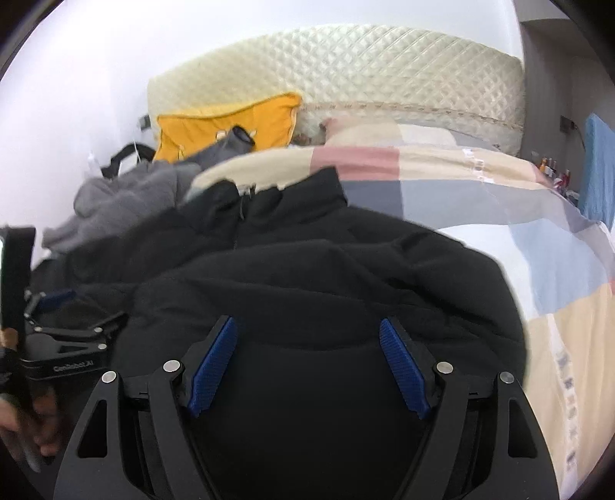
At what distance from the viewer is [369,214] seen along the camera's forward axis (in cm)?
23.2

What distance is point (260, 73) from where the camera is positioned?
69.2 centimetres

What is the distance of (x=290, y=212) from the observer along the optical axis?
0.25m

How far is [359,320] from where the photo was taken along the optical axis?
5.30 inches

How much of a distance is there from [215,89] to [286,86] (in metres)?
0.30

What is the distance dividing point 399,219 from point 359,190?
20.0cm

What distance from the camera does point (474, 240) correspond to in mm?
257

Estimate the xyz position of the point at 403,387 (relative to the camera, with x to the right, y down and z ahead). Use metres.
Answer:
(0.039, 0.052, 0.078)

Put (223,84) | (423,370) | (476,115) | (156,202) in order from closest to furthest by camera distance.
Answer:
(423,370) → (156,202) → (476,115) → (223,84)

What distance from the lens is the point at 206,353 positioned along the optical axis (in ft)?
0.27

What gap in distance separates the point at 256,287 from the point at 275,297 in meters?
0.01

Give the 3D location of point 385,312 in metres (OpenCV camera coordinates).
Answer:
(0.050, 0.035, 0.137)

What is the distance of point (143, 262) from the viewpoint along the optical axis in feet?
0.75

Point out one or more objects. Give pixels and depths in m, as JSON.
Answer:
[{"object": "bed", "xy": [500, 231], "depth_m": 0.258}]

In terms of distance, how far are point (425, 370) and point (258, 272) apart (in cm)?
11.7

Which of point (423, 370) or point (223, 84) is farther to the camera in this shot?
point (223, 84)

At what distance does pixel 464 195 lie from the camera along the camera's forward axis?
336 mm

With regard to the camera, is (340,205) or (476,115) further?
(476,115)
